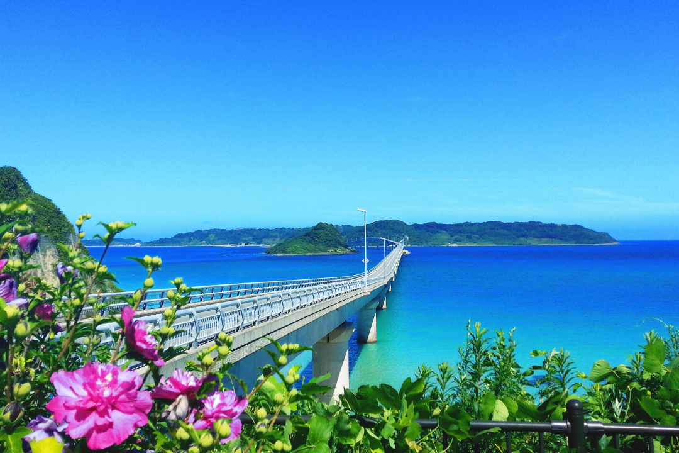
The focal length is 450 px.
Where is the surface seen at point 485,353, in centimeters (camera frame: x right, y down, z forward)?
(132, 115, 402)

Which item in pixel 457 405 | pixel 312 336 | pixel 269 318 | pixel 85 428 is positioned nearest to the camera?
pixel 85 428

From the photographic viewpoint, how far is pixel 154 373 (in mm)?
1217

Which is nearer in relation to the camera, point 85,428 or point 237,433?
point 85,428

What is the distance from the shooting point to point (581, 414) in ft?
7.39

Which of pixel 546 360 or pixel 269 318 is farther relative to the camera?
pixel 269 318

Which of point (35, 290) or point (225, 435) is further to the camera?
point (35, 290)

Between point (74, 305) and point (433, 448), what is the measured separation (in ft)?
5.88

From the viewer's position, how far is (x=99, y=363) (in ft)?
3.54

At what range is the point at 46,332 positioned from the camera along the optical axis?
4.70 feet

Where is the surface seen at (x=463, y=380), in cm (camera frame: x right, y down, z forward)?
(105, 130, 377)

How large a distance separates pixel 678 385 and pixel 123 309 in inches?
112

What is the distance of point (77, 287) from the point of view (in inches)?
56.4

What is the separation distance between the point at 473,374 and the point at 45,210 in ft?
163

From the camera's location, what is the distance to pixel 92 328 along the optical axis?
4.59ft

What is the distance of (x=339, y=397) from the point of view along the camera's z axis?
2.25 m

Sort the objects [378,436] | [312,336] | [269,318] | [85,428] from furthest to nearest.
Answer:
1. [312,336]
2. [269,318]
3. [378,436]
4. [85,428]

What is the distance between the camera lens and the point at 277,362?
1320mm

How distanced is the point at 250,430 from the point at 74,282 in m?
1.28

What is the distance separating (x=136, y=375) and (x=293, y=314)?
16.3 m

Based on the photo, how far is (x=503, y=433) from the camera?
257 centimetres

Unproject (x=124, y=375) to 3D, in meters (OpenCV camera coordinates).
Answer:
(-0.49, 0.34, 1.01)

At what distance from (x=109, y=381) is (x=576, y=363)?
3712cm
